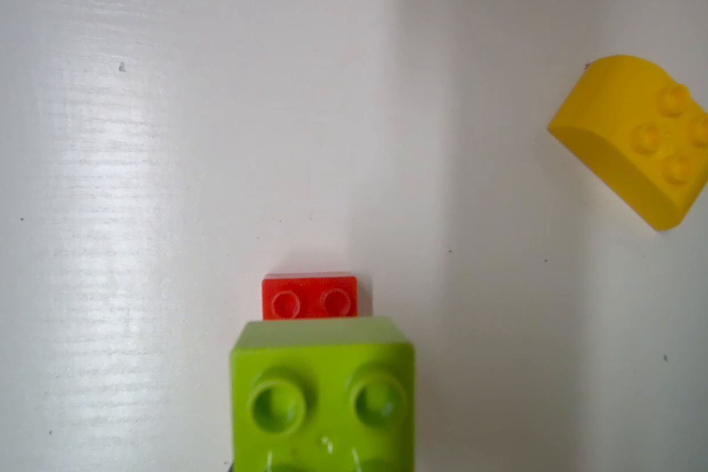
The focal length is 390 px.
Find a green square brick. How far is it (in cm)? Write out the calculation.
Position in the image: (324, 374)
Endpoints: (233, 430), (413, 426)
Span in pixels = sqrt((413 - 233)^2 + (430 - 426)^2) = 180 px
Real span: about 3.1 cm
Depth = focal length * real span / span in pixels = 390 * 3.1 / 180 = 6.7 cm
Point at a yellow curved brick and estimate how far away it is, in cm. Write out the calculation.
Position in the image: (630, 120)
Endpoints: (581, 76), (702, 187)
Span in pixels = sqrt((702 - 581)^2 + (187 - 76)^2) = 164 px
Real span: about 5.8 cm
Depth = focal length * real span / span in pixels = 390 * 5.8 / 164 = 13.8 cm
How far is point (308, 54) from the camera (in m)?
0.140
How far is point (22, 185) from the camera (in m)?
0.131
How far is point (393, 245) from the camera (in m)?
0.148
